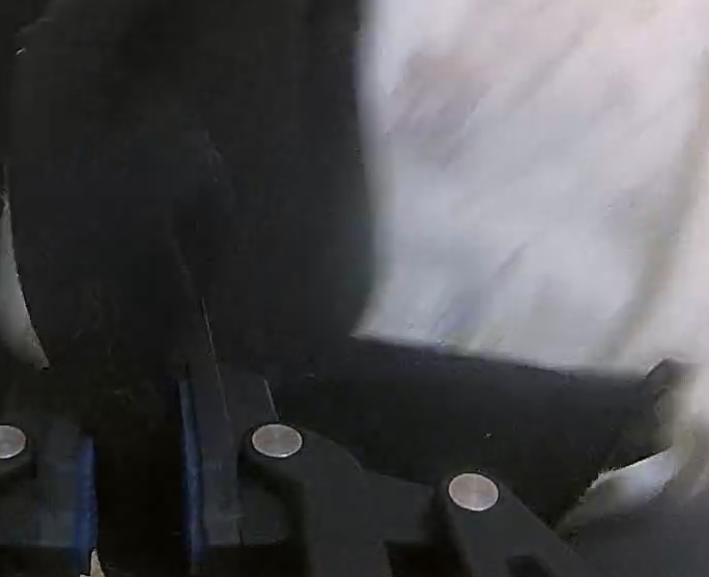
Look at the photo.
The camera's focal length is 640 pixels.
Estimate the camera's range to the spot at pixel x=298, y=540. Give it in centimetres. approx. 7.5 centimetres
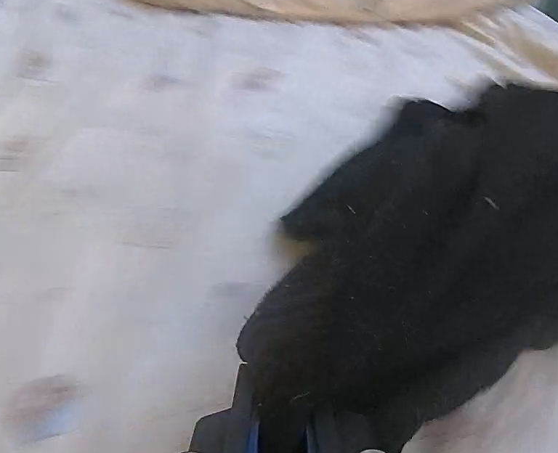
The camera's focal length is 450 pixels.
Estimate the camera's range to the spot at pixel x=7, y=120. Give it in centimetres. approx. 51.1 centimetres
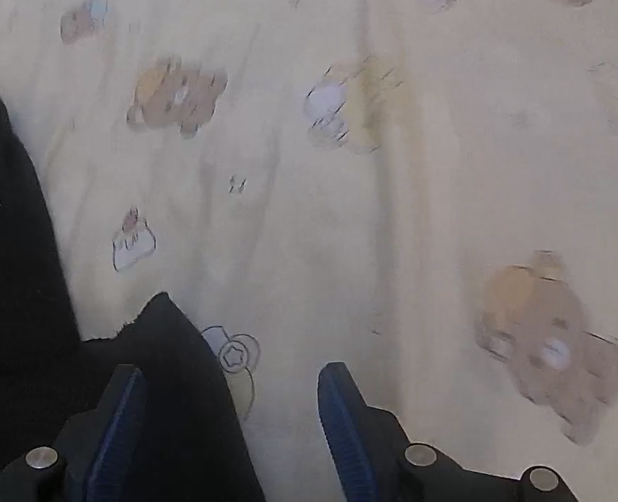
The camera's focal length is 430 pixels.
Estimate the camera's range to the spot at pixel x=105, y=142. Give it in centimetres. approx. 24.5 centimetres
